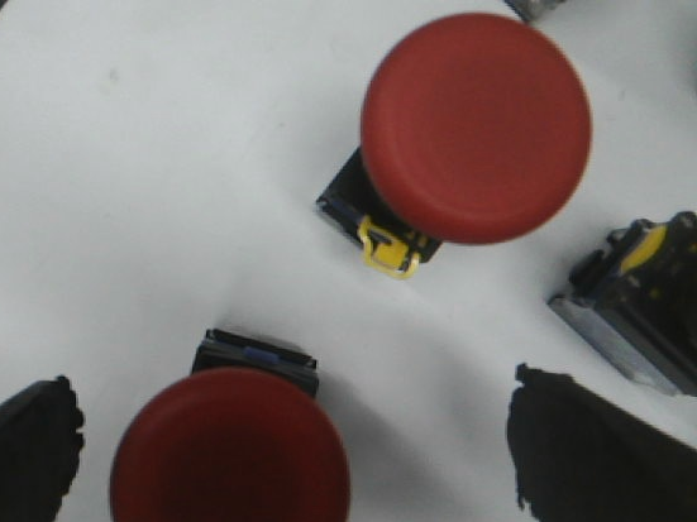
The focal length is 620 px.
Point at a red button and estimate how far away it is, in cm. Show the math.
Pixel: (476, 145)
Endpoints: (361, 124), (589, 133)
Size in the image = √((589 − 361)² + (133 − 124)²) = 228 px
True size ≈ 3.7 cm
Depth = focal length × true size ÷ size in the image = 620 × 3.7 ÷ 228 = 10.1 cm
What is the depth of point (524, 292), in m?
0.18
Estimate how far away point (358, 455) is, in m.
0.17
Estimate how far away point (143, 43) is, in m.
0.17
